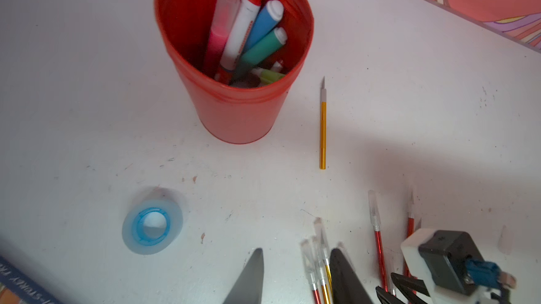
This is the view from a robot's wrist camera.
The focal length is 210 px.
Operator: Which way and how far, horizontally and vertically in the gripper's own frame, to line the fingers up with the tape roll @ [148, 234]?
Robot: The gripper should go 157 millimetres to the left and 91 millimetres down.
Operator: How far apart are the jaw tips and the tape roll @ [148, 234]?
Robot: Looks like 204 millimetres.
